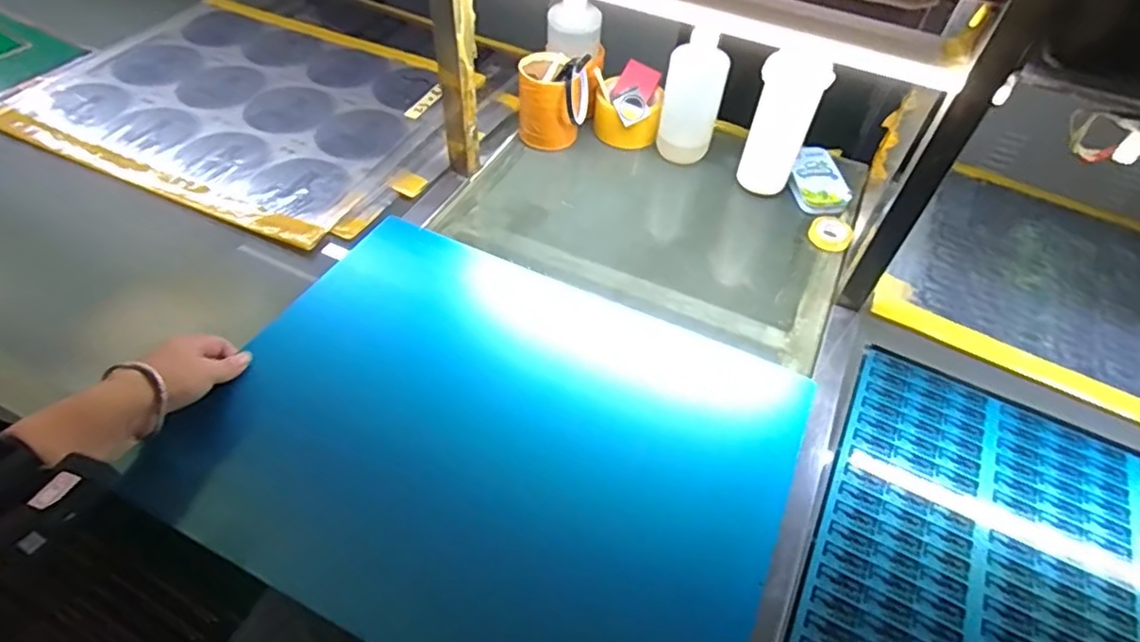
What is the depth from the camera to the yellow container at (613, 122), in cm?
88.1
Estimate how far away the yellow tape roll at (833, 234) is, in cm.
78.2
